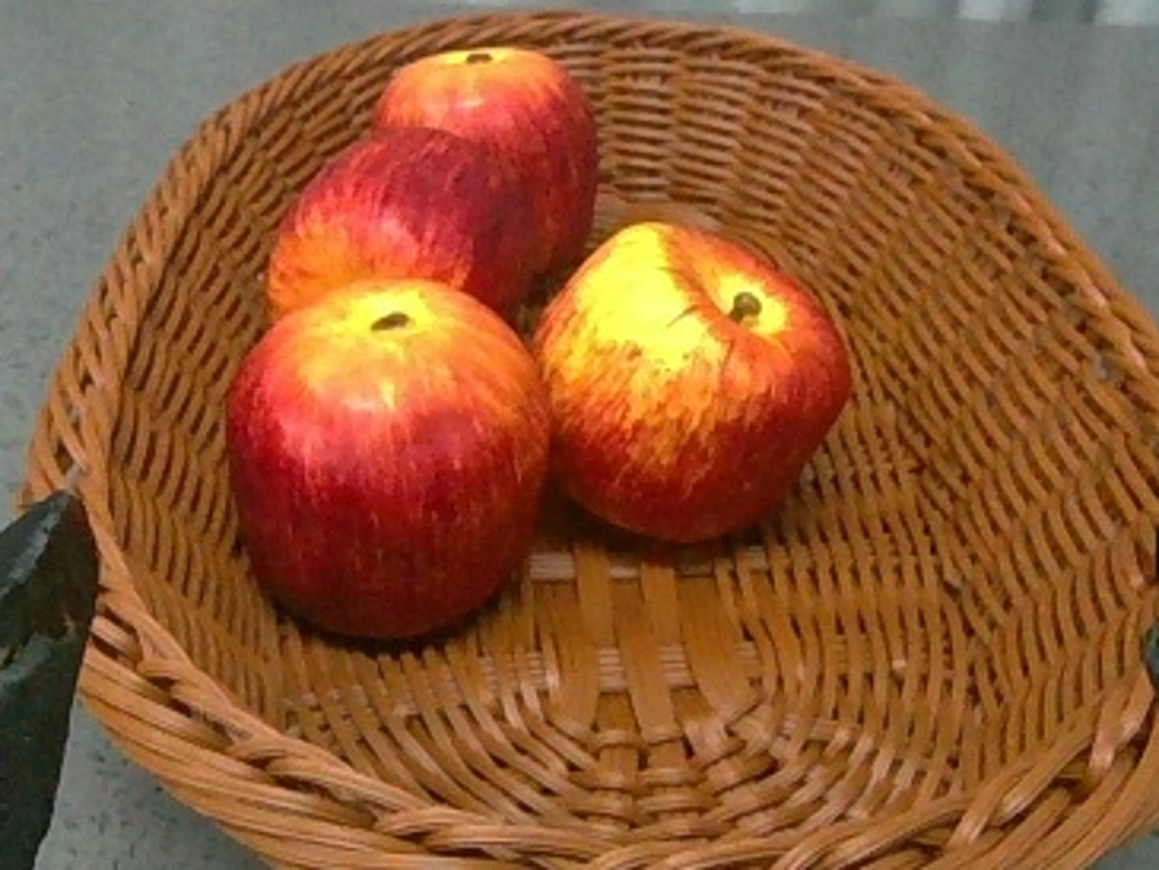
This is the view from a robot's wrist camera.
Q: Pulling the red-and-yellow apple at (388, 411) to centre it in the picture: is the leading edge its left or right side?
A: Right.
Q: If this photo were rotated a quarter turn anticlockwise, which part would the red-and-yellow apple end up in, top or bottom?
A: Bottom.
